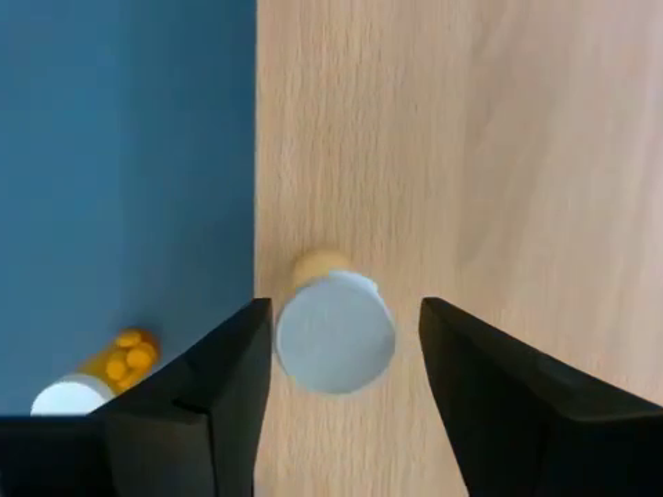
Query: Which one is closer up, the shelf located at (539, 166) or the white-capped bottle located at (334, 332)? Reply in plain English.
Result: The white-capped bottle sits closer.
Query: What distance is pixel (300, 159) from the camera at in millimeters? Reply in plain English.
Result: 157 mm, roughly.
Query: Say which is nearer to the lens: pixel (426, 76) or pixel (165, 343). Reply in plain English.
Result: Pixel (426, 76), I think.
Query: what depth is pixel (491, 265) at
I need it in millimeters. Reply in plain English.
Result: About 169 mm.
